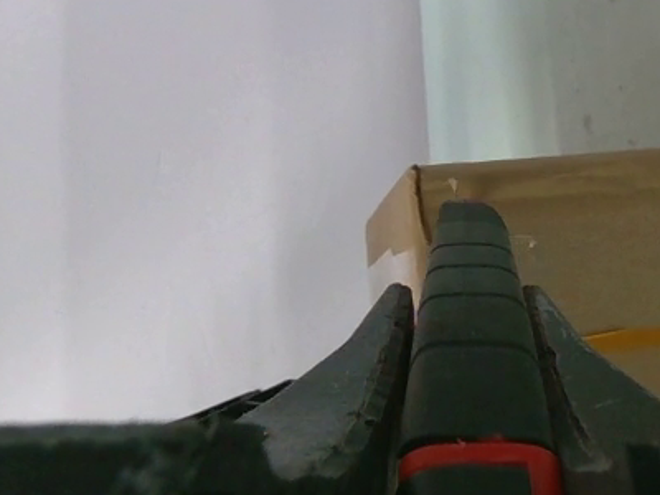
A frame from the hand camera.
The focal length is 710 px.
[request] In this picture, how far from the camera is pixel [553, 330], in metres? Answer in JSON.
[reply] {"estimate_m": 0.11}
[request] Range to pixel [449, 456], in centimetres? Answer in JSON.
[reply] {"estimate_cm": 8}
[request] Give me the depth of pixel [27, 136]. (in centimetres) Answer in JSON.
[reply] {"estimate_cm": 91}
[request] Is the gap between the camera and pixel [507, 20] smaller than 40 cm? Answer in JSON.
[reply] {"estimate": false}
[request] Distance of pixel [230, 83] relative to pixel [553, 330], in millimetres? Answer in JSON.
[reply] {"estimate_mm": 865}
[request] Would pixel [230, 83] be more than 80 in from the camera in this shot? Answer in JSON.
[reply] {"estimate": false}
